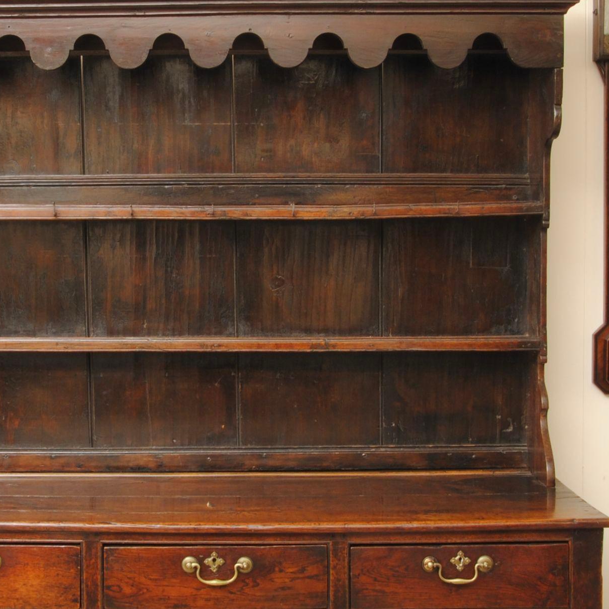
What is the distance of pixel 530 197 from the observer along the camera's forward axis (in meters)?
2.49

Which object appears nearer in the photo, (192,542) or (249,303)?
(192,542)

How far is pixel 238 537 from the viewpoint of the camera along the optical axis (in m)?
2.03

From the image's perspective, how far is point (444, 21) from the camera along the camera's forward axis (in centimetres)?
224

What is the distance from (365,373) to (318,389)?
14 cm

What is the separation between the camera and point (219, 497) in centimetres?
224

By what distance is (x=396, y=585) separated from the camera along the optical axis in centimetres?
207

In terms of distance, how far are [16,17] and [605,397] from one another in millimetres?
1920

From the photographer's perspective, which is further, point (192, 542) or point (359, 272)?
point (359, 272)

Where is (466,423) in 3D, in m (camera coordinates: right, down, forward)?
(0.45, 0.33, 2.55)

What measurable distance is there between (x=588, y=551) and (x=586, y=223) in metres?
0.97

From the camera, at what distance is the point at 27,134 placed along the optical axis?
2.42 m

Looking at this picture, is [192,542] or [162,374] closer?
[192,542]

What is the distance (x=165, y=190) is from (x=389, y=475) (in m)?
1.00

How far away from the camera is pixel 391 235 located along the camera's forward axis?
98.9 inches

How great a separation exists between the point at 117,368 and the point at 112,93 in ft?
2.52

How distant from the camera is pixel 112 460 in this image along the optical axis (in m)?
2.45

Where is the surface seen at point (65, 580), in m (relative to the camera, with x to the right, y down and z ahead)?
(-0.55, 0.64, 2.01)

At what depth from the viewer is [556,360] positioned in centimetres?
263

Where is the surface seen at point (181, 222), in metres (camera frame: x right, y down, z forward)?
(-0.34, -0.23, 2.46)

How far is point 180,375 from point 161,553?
60cm
